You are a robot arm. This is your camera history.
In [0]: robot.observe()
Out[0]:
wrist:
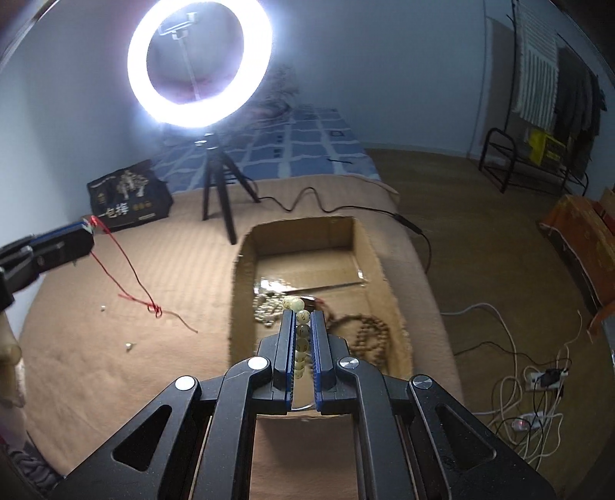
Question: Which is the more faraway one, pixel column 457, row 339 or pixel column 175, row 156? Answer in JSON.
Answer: {"estimate": "pixel column 175, row 156"}

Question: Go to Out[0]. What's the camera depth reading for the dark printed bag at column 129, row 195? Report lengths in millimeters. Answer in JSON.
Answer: {"estimate_mm": 450}

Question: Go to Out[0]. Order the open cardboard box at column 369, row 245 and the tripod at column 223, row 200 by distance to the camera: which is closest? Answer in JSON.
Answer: {"estimate": "open cardboard box"}

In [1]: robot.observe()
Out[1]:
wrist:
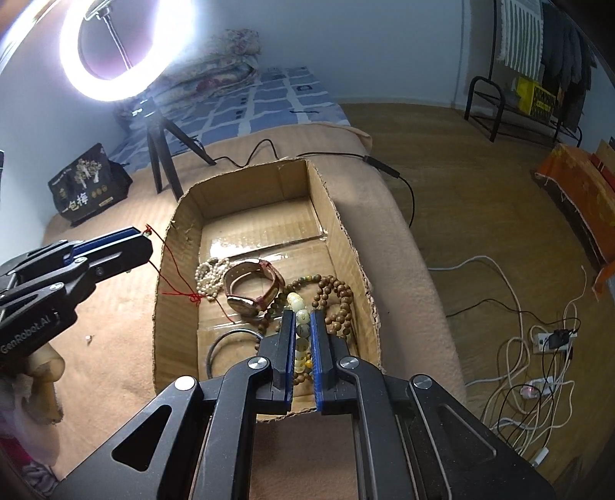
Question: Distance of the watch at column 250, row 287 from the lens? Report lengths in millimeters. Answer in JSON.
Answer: {"estimate_mm": 244}

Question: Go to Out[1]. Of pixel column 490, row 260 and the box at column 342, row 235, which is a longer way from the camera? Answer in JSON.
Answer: {"estimate": "pixel column 490, row 260"}

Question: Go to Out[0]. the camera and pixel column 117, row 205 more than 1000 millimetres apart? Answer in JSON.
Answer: {"estimate": false}

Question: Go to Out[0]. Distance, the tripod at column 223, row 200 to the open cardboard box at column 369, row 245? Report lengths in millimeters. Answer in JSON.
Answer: {"estimate_mm": 261}

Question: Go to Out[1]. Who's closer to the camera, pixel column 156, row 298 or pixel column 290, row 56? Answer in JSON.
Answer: {"estimate": "pixel column 156, row 298"}

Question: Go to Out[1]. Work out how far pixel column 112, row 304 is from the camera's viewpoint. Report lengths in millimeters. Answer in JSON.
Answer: {"estimate_mm": 256}

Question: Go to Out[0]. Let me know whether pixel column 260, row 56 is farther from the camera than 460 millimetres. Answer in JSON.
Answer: {"estimate": false}

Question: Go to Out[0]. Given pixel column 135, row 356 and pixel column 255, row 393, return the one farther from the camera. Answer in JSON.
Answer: {"estimate": "pixel column 135, row 356"}

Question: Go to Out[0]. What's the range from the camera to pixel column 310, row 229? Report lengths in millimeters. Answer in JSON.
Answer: {"estimate_mm": 356}

